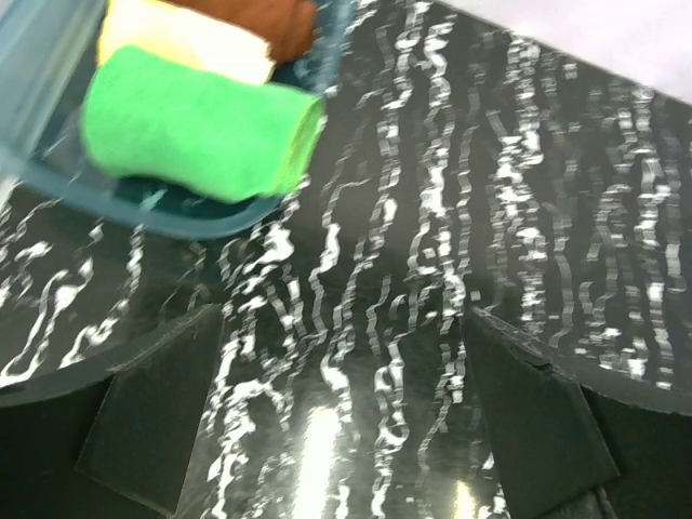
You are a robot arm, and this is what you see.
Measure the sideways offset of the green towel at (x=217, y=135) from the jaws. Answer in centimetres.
Left: 9.8 cm
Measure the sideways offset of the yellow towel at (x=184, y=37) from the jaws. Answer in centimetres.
Left: 14.9 cm
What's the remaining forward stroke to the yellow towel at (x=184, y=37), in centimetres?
32.1 cm
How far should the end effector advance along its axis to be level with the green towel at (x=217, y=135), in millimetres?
199 mm
